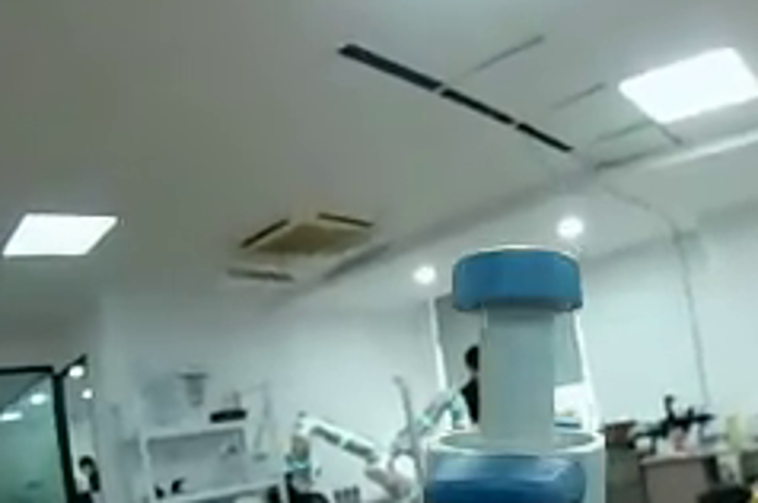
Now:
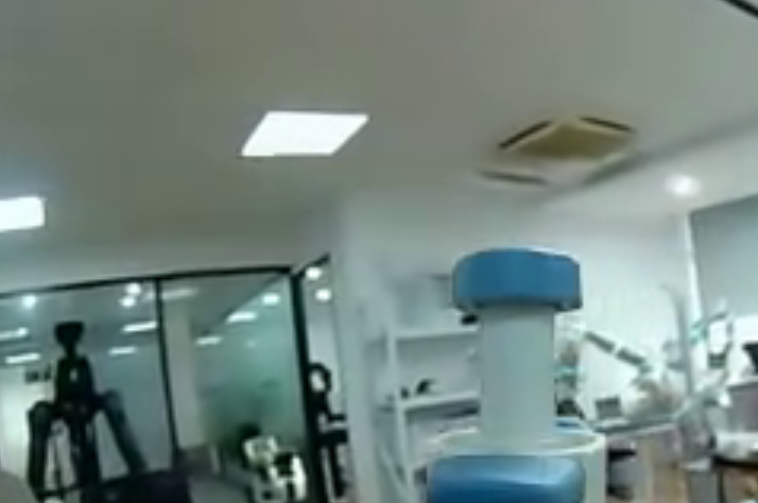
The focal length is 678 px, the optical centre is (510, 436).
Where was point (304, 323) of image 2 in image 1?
[66, 423]
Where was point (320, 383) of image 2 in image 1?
[86, 483]
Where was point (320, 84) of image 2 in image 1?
[70, 188]
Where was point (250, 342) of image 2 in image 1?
[15, 442]
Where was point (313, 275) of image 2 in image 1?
[76, 374]
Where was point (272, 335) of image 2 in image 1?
[36, 436]
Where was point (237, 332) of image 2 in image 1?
[5, 432]
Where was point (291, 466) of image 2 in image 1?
out of view
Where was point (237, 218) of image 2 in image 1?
out of view
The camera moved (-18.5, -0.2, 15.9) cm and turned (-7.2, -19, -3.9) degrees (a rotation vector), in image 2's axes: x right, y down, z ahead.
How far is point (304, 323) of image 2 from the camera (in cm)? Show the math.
In image 1: (66, 423)
Lens distortion: too large to triangulate
Depth ≈ 577.9 cm
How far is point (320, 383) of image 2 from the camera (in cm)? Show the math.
In image 1: (86, 483)
Lens distortion: too large to triangulate
Depth ≈ 580.7 cm
